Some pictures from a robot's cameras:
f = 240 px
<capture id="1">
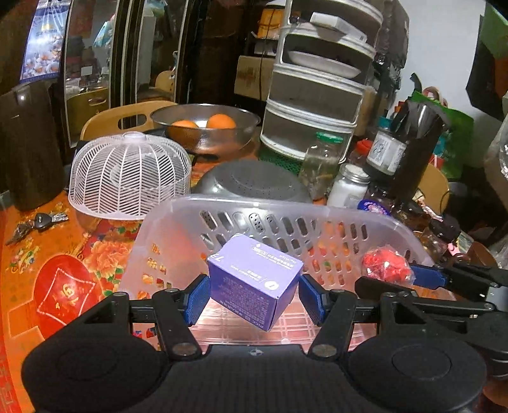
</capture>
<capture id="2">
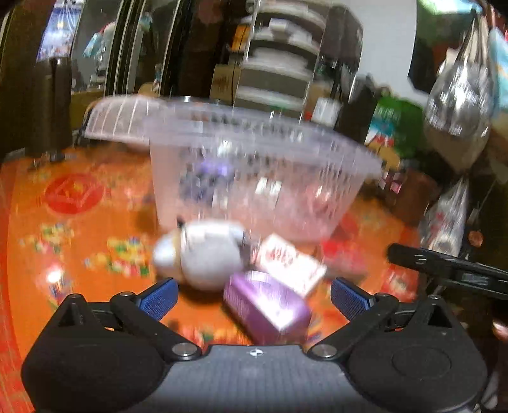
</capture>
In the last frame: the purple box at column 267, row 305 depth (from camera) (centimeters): 17
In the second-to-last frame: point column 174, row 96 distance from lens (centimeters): 98
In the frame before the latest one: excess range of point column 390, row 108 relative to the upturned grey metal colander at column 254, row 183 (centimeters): 53
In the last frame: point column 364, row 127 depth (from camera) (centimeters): 60
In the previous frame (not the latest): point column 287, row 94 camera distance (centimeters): 48
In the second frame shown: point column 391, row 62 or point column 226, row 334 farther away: point column 391, row 62
